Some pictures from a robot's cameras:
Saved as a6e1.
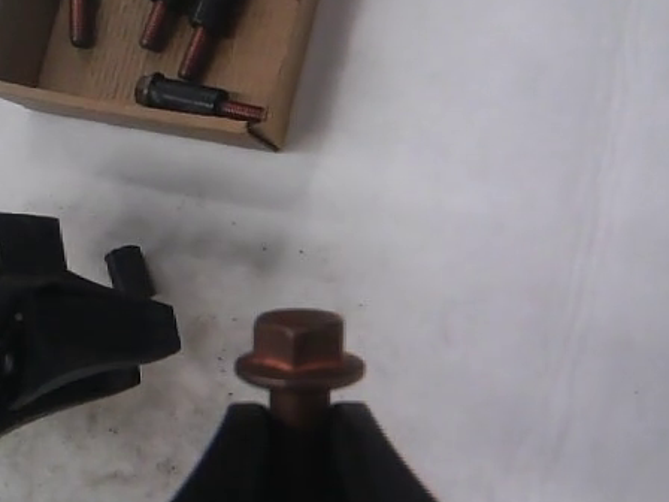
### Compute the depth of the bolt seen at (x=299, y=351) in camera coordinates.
I'd estimate 10.4 centimetres.

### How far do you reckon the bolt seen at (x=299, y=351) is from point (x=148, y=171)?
That's roughly 28.5 centimetres.

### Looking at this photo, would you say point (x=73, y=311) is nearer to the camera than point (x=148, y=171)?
yes

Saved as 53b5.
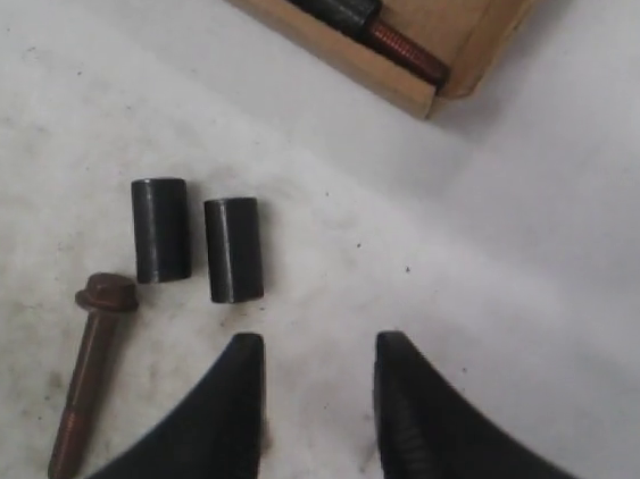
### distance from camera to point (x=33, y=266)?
Somewhere near 20.3 centimetres.

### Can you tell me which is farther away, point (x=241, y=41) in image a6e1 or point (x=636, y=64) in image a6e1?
Point (x=241, y=41) in image a6e1 is further.

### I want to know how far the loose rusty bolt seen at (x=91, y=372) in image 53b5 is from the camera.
The camera is 19.3 centimetres from the loose rusty bolt seen at (x=91, y=372) in image 53b5.

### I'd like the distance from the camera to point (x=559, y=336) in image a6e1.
Roughly 30.7 centimetres.

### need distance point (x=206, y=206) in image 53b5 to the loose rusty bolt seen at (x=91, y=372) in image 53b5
Best guess: 7.0 centimetres.

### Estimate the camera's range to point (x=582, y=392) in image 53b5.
Maybe 19.1 centimetres.

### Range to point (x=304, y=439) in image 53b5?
Somewhere near 19.9 centimetres.

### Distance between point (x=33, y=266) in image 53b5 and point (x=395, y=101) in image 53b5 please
Just about 14.1 centimetres.

